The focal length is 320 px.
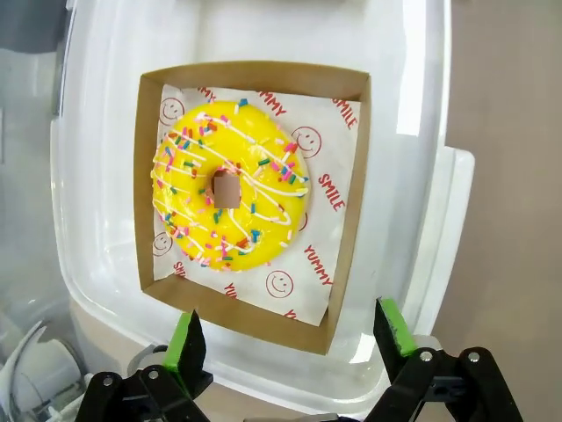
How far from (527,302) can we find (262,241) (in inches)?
6.61

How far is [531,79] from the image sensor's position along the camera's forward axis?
12.4 centimetres

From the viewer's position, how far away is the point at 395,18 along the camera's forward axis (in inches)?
5.33

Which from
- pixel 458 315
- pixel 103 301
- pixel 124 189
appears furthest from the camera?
pixel 103 301

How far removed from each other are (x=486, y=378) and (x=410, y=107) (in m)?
0.125

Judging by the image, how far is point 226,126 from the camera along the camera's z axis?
14.6 centimetres

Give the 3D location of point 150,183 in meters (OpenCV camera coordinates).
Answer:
(-0.082, -0.020, 0.190)

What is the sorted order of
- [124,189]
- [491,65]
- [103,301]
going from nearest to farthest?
[491,65]
[124,189]
[103,301]

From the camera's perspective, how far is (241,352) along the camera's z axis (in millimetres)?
213

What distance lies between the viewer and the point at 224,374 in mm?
204

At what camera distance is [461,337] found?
0.169 metres

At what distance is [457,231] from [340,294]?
6.9 cm

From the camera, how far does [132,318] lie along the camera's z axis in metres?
0.239

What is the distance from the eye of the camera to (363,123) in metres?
0.147

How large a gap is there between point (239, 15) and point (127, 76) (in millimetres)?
99

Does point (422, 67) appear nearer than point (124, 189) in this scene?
Yes

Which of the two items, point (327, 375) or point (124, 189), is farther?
point (124, 189)

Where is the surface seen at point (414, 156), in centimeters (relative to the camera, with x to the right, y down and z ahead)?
(6.7, -2.9, 14.7)

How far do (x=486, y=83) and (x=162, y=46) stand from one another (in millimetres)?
204

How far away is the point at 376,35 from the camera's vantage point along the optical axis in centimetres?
14.2

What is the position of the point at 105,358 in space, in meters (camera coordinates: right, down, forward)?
(-0.206, 0.168, 0.310)

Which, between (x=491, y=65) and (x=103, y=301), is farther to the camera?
(x=103, y=301)

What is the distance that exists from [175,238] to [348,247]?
0.098 m
